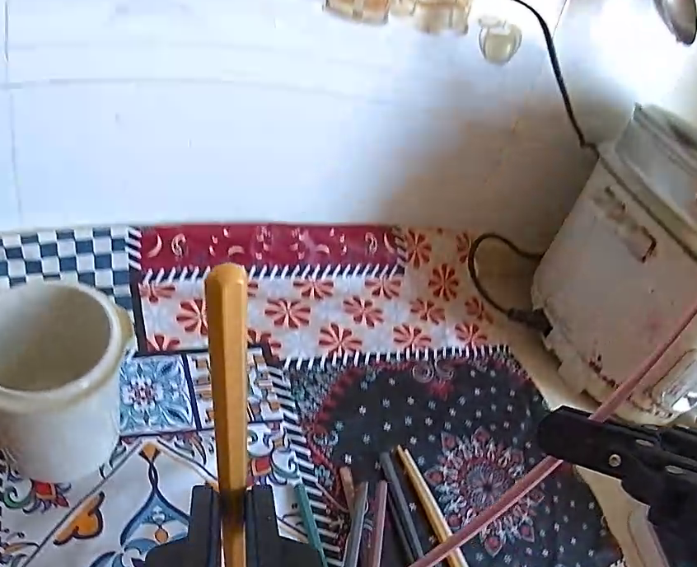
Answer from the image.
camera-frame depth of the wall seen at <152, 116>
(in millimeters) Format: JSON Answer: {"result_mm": 343}
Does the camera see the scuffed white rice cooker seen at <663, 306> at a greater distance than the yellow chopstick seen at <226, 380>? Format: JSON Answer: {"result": true}
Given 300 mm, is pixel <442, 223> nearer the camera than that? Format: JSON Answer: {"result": false}
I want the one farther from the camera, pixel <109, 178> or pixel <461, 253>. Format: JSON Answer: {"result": "pixel <461, 253>"}
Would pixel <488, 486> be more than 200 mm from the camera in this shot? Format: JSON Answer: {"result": true}
